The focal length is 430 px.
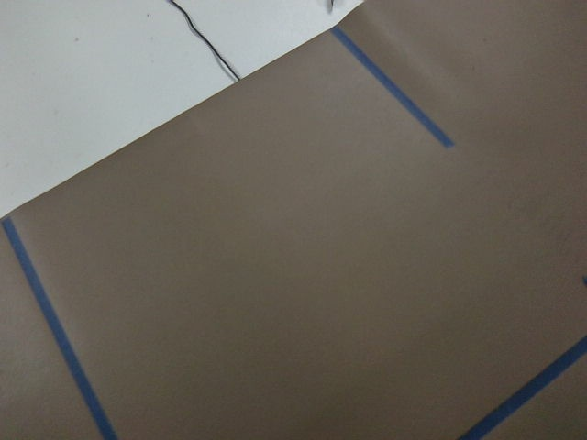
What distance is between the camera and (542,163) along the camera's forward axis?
0.408 metres

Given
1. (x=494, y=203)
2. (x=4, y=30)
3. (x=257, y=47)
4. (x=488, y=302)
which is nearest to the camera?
(x=488, y=302)

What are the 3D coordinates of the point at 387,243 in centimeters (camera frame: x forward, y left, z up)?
(38.9, -8.5, -1.9)

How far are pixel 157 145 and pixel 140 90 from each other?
20.0 centimetres

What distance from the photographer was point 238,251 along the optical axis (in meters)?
0.394

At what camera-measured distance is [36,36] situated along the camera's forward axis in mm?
644

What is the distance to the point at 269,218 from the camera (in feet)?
1.325

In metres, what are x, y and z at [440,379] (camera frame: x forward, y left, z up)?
(0.346, -0.119, -0.127)

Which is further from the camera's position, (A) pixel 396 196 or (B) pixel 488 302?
(A) pixel 396 196

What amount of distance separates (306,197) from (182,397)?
0.677 ft

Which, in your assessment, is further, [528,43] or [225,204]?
[528,43]

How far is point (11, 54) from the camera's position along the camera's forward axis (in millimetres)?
633

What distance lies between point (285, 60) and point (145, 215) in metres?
0.225

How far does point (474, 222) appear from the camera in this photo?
39.1cm

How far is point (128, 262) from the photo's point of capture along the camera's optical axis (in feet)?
1.299

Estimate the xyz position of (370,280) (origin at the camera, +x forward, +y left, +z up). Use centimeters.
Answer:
(37.8, -6.7, -5.1)

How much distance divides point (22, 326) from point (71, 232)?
0.094 meters

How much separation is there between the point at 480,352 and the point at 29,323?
1.285 feet

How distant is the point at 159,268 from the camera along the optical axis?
0.393 metres

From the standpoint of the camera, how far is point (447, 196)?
401mm

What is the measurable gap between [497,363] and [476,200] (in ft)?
0.476

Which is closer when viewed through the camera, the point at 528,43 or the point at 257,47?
the point at 528,43

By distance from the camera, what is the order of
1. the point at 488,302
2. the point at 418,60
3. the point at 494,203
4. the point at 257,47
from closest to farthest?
the point at 488,302, the point at 494,203, the point at 418,60, the point at 257,47
